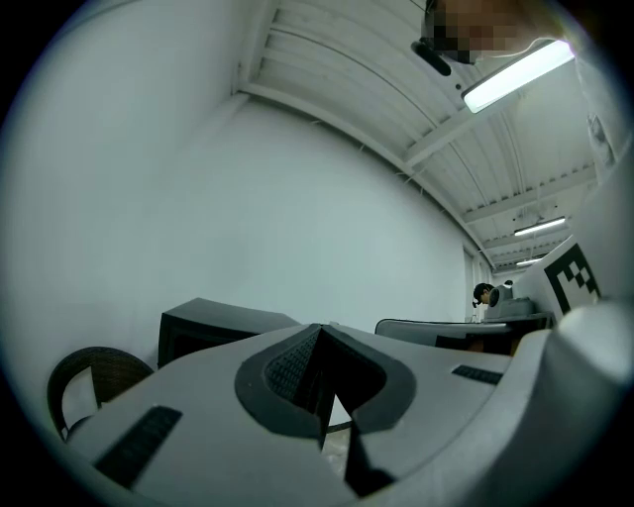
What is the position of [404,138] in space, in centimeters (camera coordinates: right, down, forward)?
(99.7, -132.2, 133.2)

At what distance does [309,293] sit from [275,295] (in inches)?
8.58

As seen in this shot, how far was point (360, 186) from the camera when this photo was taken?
1321 mm

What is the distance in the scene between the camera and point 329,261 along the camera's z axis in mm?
1050

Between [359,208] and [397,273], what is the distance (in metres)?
0.703

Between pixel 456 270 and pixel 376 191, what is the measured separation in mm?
1902

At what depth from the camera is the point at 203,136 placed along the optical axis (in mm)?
765

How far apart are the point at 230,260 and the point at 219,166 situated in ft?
2.101

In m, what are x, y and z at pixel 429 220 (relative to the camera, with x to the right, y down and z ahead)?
(1.510, -0.439, 1.737)

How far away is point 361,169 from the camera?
1381 mm

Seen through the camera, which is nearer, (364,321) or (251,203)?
(251,203)

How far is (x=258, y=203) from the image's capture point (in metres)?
0.900

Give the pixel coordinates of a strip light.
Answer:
(516, 76)

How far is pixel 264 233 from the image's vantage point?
2.914ft

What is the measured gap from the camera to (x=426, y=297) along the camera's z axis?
1.396 meters

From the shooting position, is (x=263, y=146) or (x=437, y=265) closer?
(x=263, y=146)

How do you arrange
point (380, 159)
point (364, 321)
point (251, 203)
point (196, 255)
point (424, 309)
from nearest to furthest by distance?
point (196, 255), point (251, 203), point (364, 321), point (424, 309), point (380, 159)

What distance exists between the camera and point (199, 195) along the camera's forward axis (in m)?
0.735
